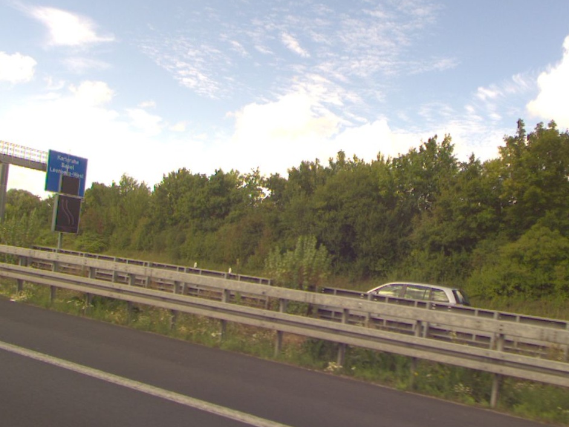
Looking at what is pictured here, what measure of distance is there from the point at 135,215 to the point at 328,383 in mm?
75567

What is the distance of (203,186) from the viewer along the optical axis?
68.1m

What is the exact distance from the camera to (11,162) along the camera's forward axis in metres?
51.3

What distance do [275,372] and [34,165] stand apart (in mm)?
49650

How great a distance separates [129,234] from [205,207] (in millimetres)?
17892

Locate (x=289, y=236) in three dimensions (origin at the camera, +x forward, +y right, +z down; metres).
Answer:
(52.67, 0.53, 1.94)

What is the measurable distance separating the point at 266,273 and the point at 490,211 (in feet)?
96.1

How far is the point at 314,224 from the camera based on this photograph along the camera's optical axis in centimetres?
4782

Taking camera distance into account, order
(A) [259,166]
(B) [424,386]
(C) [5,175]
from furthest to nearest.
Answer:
1. (A) [259,166]
2. (C) [5,175]
3. (B) [424,386]

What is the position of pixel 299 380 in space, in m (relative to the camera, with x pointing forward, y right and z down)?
(8.15, 0.20, 2.23)

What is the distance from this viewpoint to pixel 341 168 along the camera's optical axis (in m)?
54.4

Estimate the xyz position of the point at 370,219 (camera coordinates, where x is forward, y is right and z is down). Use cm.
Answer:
(4435, 646, 44)

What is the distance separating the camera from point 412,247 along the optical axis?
4342 cm

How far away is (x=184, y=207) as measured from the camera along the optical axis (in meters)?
69.0

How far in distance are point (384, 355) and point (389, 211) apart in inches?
1412

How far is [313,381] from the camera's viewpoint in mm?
8200

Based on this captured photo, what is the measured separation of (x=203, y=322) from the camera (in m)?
13.6

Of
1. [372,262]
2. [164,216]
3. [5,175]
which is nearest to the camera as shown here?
[372,262]

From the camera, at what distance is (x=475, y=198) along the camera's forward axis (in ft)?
131

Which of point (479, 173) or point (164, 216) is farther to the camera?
point (164, 216)

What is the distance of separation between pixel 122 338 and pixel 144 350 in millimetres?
1181

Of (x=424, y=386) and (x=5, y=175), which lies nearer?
(x=424, y=386)

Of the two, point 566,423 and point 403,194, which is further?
point 403,194
